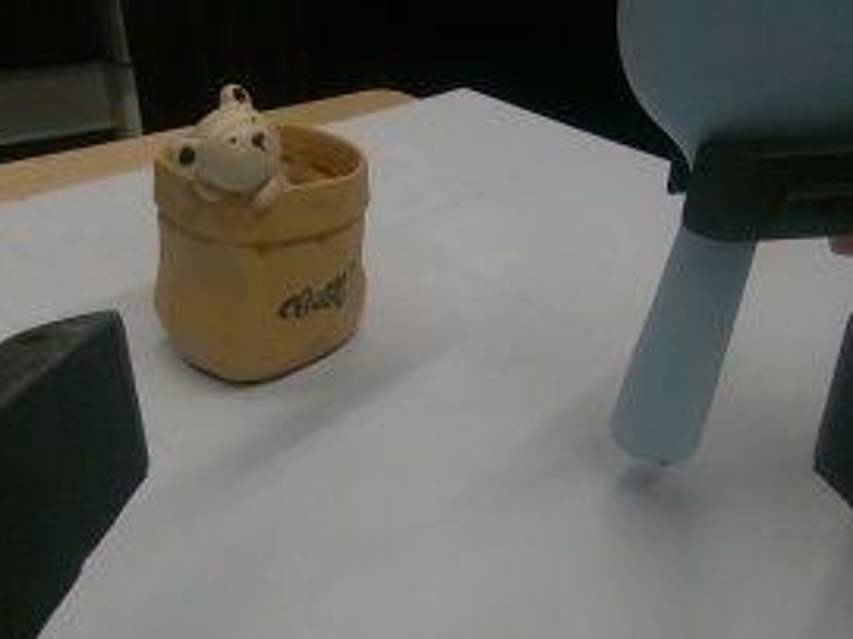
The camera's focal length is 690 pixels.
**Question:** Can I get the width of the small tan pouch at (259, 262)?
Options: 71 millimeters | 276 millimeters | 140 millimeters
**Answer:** 71 millimeters

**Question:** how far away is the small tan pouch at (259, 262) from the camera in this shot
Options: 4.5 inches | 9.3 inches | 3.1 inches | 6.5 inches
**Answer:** 9.3 inches

